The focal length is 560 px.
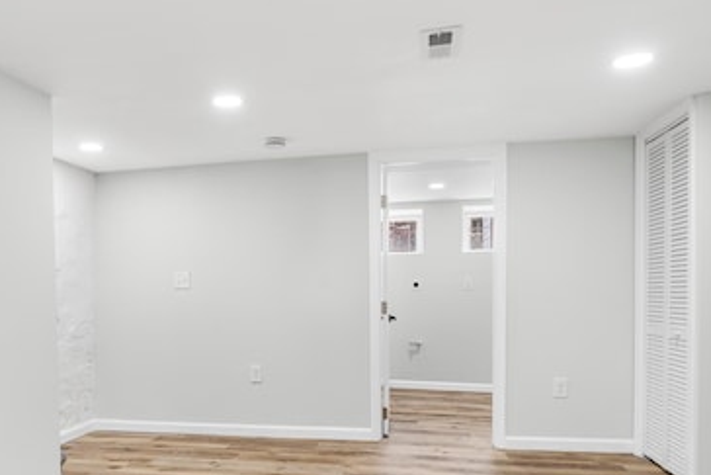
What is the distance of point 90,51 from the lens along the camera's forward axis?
2325 mm

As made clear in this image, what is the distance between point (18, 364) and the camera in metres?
2.39

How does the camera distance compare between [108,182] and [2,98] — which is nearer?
[2,98]

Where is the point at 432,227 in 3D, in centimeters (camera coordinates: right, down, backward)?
(87, -9, -696)

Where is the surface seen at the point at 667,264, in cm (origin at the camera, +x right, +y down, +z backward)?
(190, 20, -380)

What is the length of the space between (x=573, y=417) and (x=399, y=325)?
9.64 ft

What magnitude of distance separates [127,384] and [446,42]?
3608 millimetres

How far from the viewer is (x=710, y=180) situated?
343cm

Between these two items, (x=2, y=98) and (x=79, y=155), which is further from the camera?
(x=79, y=155)

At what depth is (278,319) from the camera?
4366 mm

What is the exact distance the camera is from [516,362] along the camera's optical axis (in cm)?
419

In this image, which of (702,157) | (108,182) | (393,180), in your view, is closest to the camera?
(702,157)

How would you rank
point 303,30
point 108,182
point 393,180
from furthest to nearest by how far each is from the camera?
point 393,180 → point 108,182 → point 303,30

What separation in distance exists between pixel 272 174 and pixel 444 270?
3.10 meters

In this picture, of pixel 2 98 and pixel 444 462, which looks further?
pixel 444 462

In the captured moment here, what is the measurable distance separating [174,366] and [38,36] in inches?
115

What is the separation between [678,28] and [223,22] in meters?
1.81

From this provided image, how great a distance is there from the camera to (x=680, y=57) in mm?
2868

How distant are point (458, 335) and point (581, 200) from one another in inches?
113

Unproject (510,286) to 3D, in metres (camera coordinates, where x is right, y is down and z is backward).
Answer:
(1.09, 0.38, -4.24)

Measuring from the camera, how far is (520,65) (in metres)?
2.80

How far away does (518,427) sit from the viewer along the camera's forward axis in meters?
4.16

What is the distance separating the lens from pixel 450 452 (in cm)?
407
